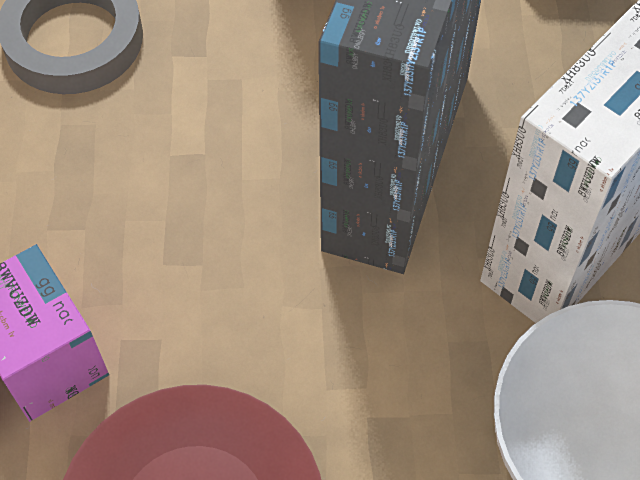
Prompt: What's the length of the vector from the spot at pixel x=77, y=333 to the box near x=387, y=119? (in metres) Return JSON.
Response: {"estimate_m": 0.238}

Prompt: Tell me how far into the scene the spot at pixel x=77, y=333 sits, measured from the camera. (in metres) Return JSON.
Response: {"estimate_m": 0.724}

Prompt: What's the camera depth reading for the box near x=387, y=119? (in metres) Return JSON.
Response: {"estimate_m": 0.670}

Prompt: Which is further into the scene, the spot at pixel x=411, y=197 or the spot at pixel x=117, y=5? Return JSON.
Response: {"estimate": "spot at pixel x=117, y=5"}

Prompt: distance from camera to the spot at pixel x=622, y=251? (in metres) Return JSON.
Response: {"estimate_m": 0.829}

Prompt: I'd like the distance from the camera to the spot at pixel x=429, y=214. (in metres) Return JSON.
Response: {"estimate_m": 0.851}

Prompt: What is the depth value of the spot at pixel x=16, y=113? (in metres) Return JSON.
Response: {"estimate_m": 0.899}

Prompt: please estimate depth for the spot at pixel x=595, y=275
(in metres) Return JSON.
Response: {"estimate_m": 0.799}

